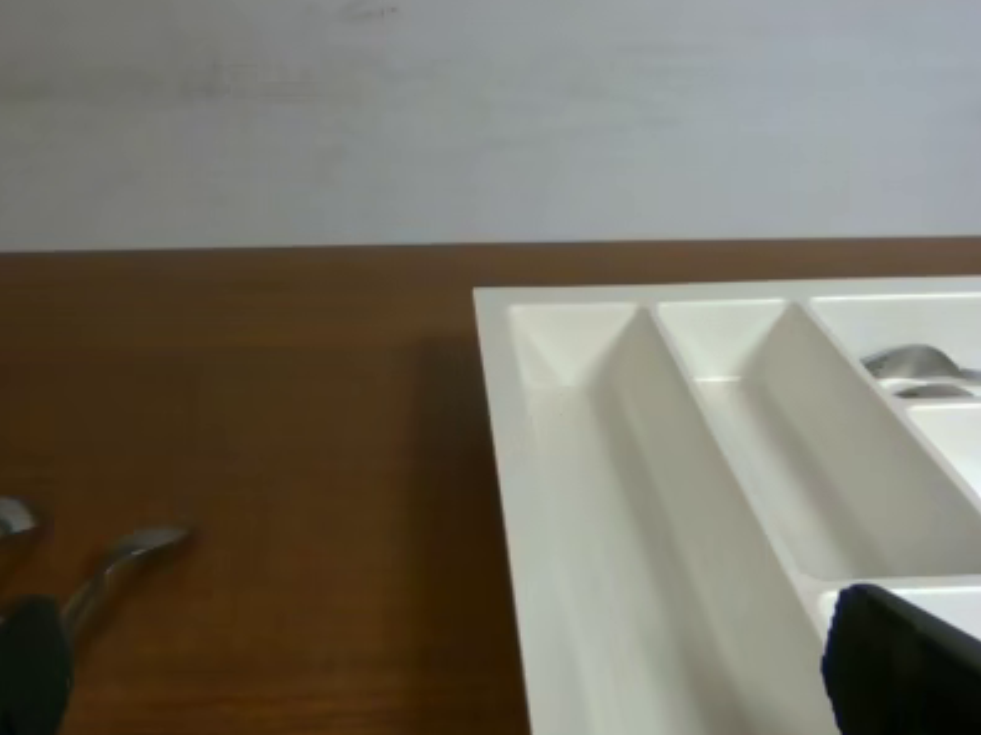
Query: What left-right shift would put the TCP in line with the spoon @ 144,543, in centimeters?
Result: 13.1 to the left
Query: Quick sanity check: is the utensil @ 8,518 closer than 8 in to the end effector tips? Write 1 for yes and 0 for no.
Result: 0
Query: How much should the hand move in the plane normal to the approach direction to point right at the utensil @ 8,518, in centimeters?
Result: 19.6 to the left, then 15.0 down
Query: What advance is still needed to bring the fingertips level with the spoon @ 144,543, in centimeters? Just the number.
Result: 19.9
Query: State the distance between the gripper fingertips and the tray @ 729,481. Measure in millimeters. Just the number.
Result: 240
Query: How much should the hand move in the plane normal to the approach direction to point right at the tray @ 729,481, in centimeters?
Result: 10.7 to the right, then 11.0 down
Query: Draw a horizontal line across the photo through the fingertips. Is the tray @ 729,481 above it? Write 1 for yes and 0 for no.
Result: 1
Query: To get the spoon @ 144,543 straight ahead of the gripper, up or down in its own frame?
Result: down
